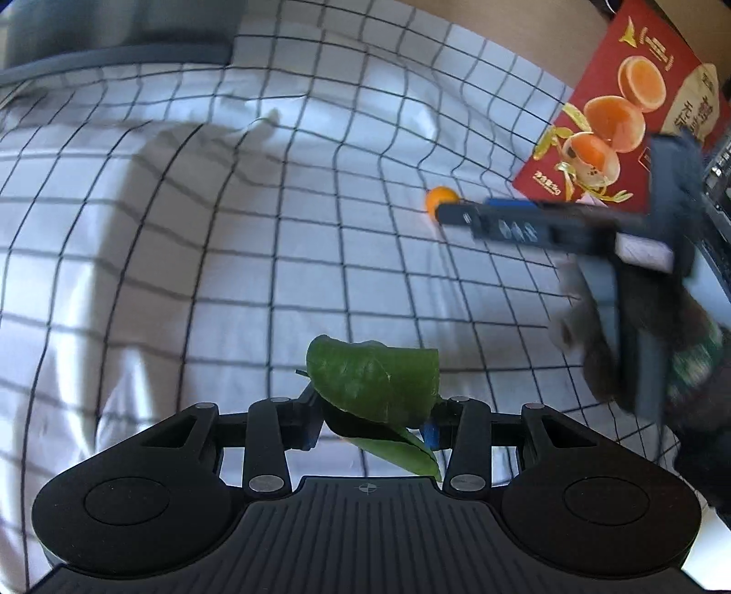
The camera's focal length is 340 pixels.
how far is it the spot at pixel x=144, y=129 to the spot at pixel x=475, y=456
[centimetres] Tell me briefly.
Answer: They're about 27.6 cm apart.
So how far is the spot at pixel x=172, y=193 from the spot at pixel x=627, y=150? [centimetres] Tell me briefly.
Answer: Close to 48.7 cm.
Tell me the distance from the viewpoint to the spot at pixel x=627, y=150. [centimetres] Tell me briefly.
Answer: It's 30.6 cm away.
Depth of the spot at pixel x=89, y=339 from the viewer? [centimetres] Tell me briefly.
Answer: Estimated at 13.1 cm.
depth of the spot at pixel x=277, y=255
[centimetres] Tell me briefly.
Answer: 22.2 cm from the camera.
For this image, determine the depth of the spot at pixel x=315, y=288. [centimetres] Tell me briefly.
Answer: It's 21.7 cm away.
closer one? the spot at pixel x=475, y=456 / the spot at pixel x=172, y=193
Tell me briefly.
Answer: Closer: the spot at pixel x=475, y=456
